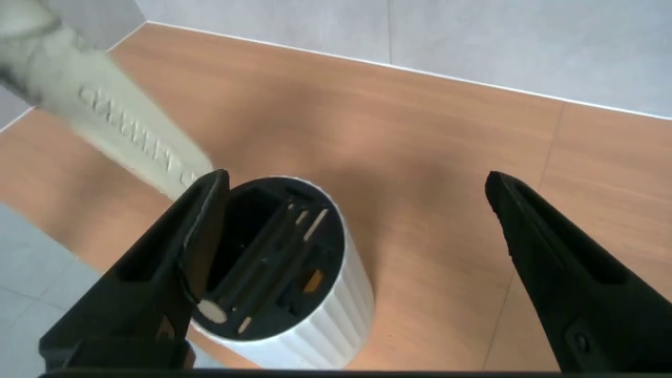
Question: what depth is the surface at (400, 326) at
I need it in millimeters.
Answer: 435 millimeters

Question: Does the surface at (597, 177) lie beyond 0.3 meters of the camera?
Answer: yes

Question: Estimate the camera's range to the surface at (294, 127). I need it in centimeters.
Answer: 69.4 centimeters

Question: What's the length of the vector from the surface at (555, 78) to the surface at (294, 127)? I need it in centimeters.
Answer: 47.1 centimeters

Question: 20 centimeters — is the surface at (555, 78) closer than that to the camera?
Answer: no

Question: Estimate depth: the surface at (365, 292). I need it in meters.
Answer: 0.378 meters

